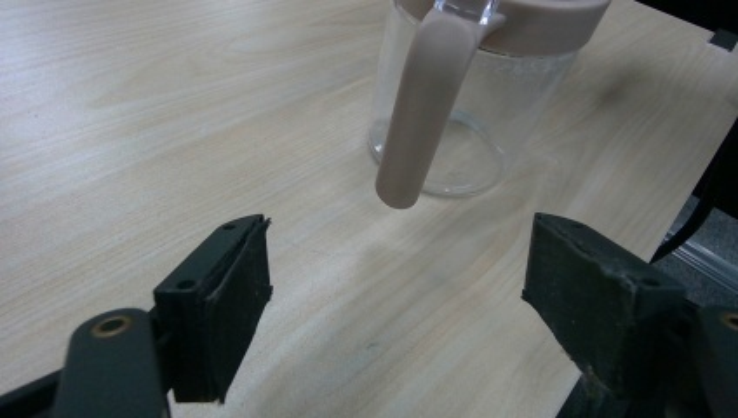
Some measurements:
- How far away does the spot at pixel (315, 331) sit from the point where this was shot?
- around 5.4 inches
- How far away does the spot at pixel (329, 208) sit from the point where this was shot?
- around 6.8 inches
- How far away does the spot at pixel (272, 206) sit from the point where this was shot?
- around 6.7 inches
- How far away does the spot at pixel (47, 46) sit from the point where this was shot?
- around 8.7 inches
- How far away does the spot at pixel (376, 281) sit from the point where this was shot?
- around 6.0 inches
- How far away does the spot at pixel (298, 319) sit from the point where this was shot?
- around 5.4 inches
